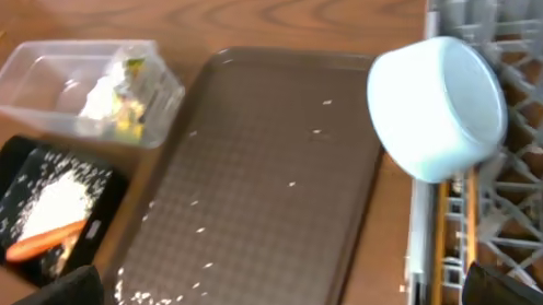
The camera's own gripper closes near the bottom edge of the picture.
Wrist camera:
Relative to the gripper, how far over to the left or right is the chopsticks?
Roughly 0.146m to the right for the chopsticks.
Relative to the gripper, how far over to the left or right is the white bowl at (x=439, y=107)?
Roughly 0.105m to the right for the white bowl.
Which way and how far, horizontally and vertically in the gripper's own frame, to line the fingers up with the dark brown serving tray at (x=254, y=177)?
To center the dark brown serving tray at (x=254, y=177) on the tool axis, the gripper moves 0.039m to the left and 0.133m down.
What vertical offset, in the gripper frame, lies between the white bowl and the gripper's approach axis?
Nudge it 0.006m up.
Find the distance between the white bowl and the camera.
0.242m from the camera.
